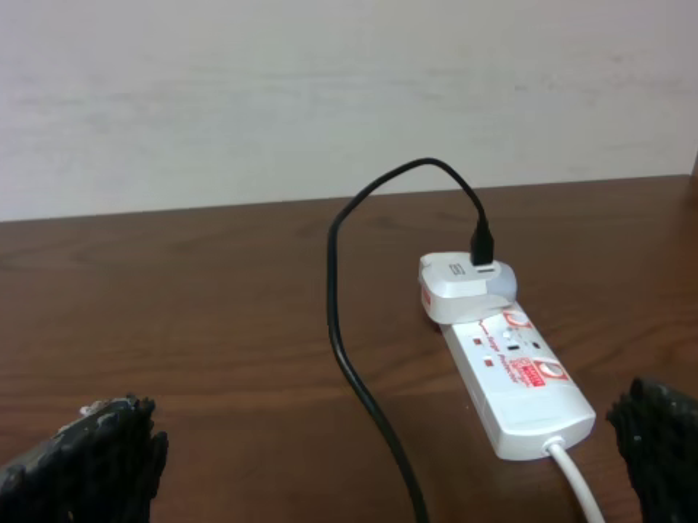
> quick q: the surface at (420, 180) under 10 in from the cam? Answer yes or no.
no
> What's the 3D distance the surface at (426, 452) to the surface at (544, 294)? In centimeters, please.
about 20.1 cm
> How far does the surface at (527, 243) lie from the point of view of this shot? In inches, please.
about 19.1 in
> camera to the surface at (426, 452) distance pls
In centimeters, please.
about 27.7 cm
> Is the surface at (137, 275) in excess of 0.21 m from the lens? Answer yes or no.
yes
